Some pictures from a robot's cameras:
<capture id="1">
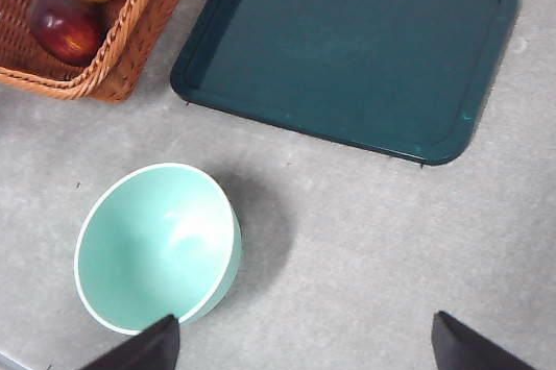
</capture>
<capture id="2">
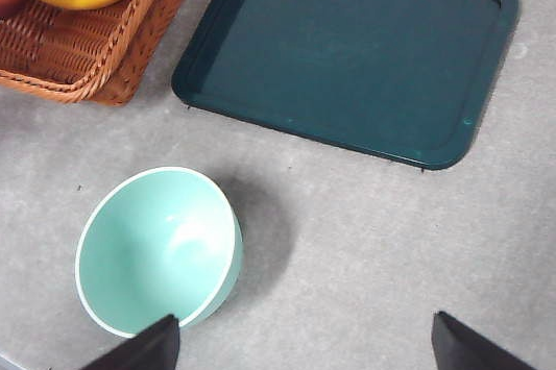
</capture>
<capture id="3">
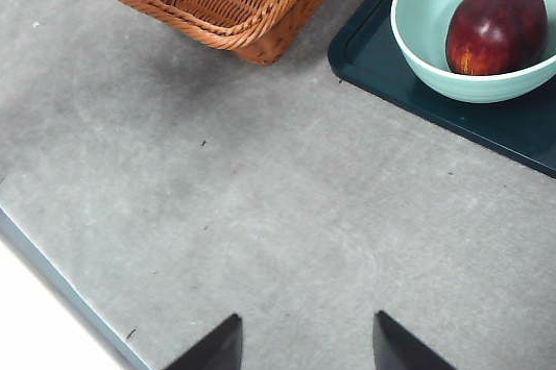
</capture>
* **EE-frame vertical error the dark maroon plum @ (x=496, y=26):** Up by 0.075 m
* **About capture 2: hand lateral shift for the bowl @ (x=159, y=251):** Left by 0.118 m
